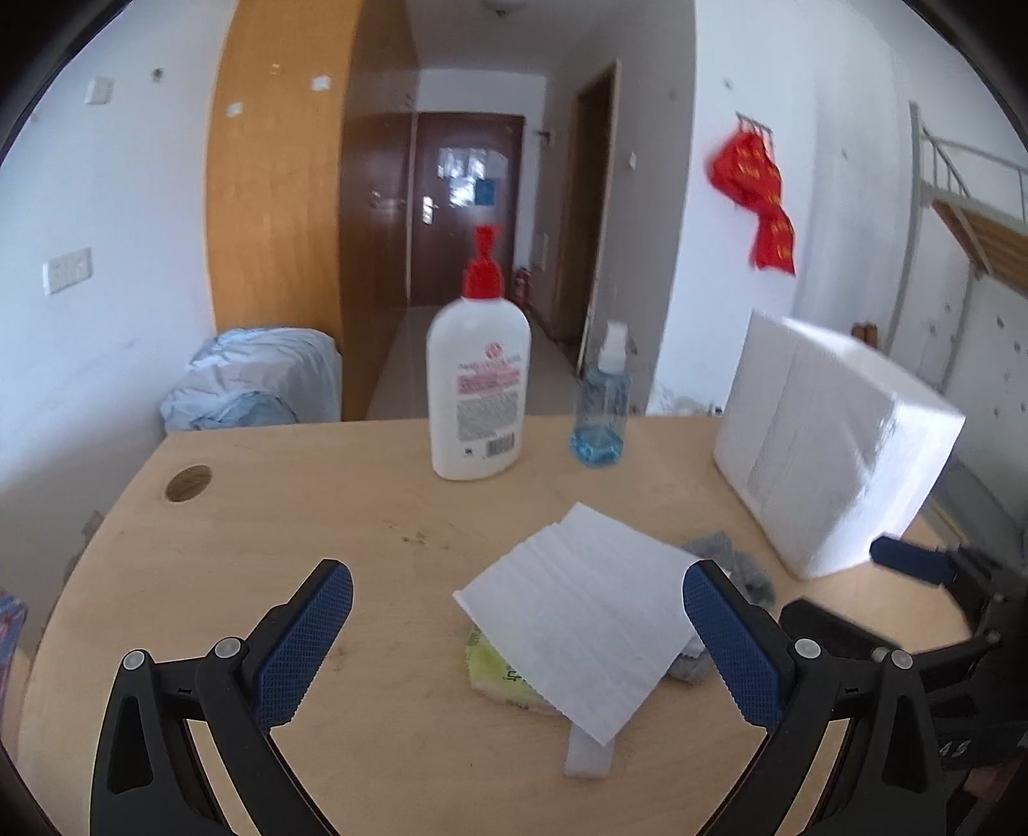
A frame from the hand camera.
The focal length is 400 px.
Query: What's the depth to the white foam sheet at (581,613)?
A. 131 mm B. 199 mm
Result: B. 199 mm
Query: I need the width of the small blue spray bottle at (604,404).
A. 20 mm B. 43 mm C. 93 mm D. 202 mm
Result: B. 43 mm
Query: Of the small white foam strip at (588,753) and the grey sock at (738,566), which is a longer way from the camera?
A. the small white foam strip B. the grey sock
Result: B. the grey sock
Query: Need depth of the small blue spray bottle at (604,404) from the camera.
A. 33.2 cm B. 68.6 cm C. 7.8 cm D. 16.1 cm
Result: A. 33.2 cm
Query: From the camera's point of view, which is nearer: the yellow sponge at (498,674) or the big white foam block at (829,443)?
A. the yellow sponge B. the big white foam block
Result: A. the yellow sponge
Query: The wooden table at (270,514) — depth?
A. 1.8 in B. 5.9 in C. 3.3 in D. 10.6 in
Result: D. 10.6 in
